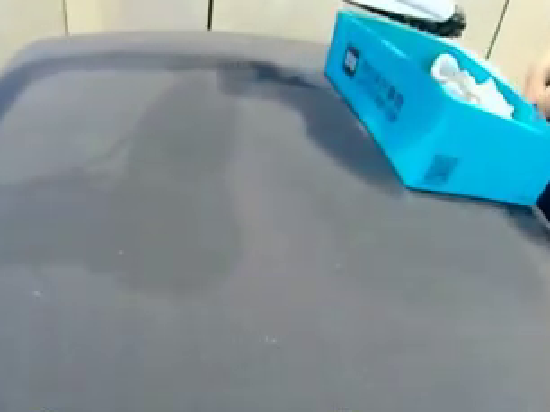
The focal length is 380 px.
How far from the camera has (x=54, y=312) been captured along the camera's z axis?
254mm

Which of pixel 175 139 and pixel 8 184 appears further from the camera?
pixel 175 139

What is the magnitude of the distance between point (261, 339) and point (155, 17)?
170.0 cm

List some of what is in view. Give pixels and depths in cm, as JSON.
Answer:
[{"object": "shoebox", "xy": [428, 116], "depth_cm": 43.8}]

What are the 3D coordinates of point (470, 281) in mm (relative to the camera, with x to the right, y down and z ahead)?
(226, 72, 387)

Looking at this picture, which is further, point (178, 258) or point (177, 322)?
point (178, 258)

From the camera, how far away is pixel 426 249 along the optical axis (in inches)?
16.02

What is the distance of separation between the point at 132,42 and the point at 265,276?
2.143ft

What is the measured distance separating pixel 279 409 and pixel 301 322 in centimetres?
7.7

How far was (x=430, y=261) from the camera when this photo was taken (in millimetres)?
393

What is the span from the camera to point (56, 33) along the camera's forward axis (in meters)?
1.654

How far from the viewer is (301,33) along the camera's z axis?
1747 mm

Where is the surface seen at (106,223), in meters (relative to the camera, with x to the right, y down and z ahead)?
(-0.158, 0.013, 0.334)

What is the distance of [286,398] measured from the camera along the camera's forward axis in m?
0.248

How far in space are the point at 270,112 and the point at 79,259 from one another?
357mm

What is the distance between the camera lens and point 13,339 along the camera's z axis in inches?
8.95

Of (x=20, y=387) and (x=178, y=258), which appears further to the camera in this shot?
(x=178, y=258)

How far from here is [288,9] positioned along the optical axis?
1638mm
